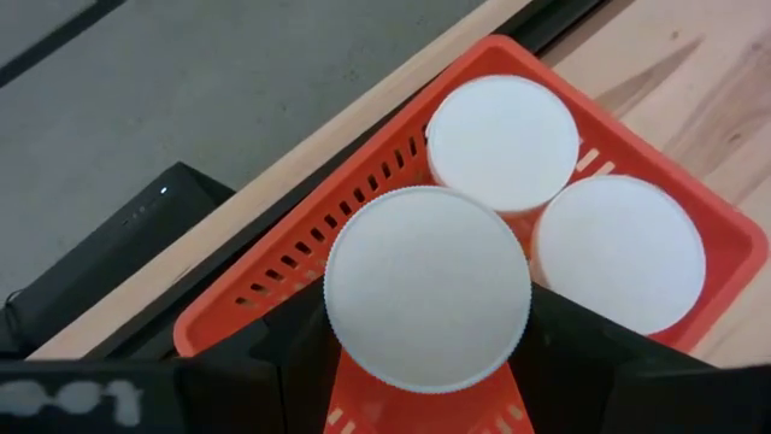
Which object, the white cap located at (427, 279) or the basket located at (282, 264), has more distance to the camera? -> basket
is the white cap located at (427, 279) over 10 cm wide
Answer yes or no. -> No.
